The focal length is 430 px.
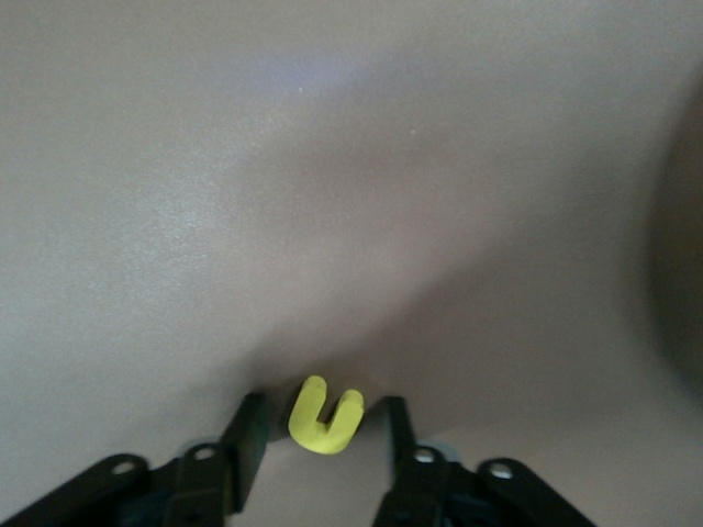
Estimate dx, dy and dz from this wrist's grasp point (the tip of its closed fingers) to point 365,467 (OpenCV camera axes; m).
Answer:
(0.015, 0.016, -0.004)

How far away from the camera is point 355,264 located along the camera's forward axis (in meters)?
0.144

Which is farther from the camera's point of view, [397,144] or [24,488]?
[24,488]

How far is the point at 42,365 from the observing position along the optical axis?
15.4 cm

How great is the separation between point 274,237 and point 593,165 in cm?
10.7

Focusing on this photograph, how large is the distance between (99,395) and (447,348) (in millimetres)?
129

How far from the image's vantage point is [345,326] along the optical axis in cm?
14.9

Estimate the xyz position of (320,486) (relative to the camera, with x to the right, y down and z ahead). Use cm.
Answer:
(-1.3, 8.5, 16.1)

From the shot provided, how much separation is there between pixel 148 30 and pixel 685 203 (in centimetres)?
18.1

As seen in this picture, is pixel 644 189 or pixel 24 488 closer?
pixel 644 189

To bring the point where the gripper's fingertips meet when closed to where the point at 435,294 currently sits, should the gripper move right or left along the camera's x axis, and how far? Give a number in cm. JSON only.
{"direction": "right", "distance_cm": 3.9}

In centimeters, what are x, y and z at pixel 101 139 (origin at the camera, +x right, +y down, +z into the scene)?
(-8.3, -4.1, 13.8)

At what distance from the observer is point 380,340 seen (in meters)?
0.150

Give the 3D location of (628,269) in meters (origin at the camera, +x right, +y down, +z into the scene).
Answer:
(0.093, 0.001, 0.143)

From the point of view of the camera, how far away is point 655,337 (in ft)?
0.483

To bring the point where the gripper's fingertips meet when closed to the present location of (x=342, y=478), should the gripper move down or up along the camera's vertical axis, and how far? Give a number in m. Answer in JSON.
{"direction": "down", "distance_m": 0.021}

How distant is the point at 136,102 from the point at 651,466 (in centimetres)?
22.2

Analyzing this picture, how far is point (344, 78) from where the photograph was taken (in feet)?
0.436

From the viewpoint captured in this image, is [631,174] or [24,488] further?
[24,488]

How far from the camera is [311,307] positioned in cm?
14.8

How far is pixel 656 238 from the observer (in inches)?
5.53

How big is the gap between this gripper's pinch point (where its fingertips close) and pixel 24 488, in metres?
0.120

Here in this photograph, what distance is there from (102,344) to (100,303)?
0.015 metres

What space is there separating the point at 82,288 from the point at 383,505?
0.125 metres

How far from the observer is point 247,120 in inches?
5.35
